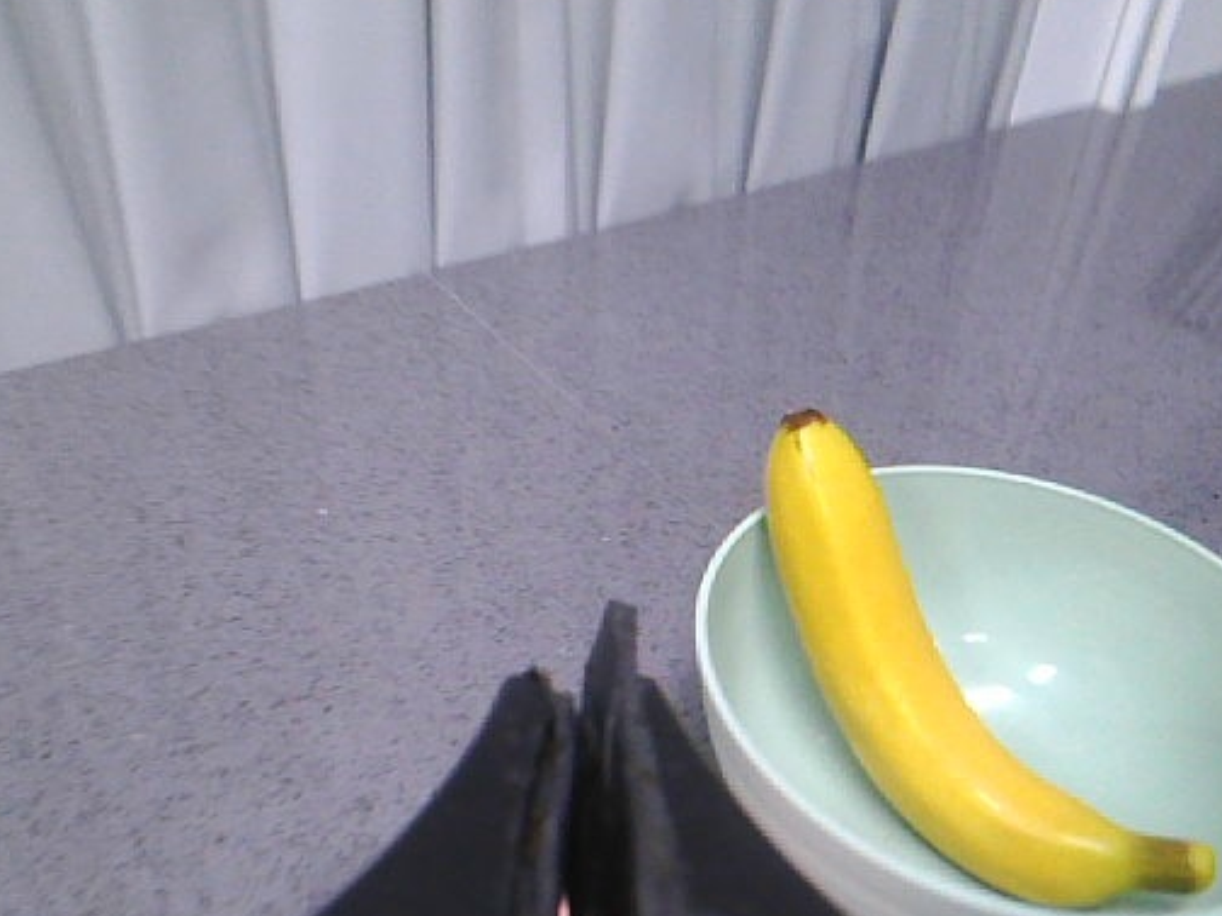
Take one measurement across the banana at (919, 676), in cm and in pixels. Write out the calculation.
Real size ≈ 15.8 cm
Edge pixels: (766, 501), (1111, 895)
Size in the image = √((1111 - 766)² + (895 - 501)²) = 524 px
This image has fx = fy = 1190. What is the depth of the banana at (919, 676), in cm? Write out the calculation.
Distance = focal length × real size / size in the image = 1190 × 15.8 / 524 = 35.9 cm
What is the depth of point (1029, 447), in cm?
64.4
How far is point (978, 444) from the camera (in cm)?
64.5
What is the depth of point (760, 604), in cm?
43.0
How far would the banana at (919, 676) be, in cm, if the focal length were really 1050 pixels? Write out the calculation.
Distance = focal length × real size / size in the image = 1050 × 15.8 / 524 = 31.7 cm
